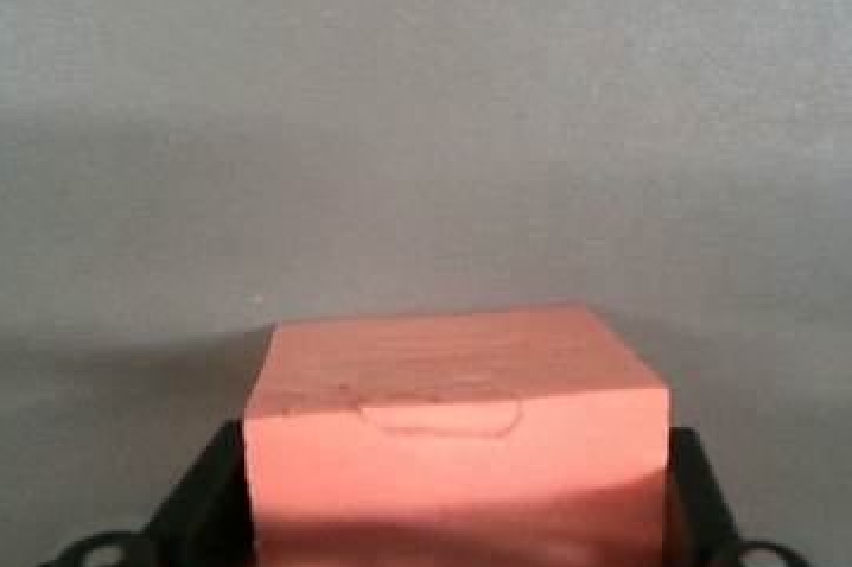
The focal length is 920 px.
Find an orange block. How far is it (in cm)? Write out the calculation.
Position in the image: (454, 473)
Edges: (255, 510), (660, 510)
Span in the image = 660 - 255 = 405 px
Physical span ≈ 5.8 cm
Depth = focal length * physical span / span in the image = 920 * 5.8 / 405 = 13.2 cm
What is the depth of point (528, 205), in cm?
18.3
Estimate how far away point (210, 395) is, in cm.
17.6
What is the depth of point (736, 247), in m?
0.189
